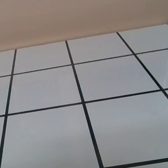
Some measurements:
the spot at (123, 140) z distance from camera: 243 millimeters
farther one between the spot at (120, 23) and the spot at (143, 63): the spot at (120, 23)
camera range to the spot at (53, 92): 320 millimeters
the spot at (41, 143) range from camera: 244 millimeters
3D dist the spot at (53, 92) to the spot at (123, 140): 122 millimeters
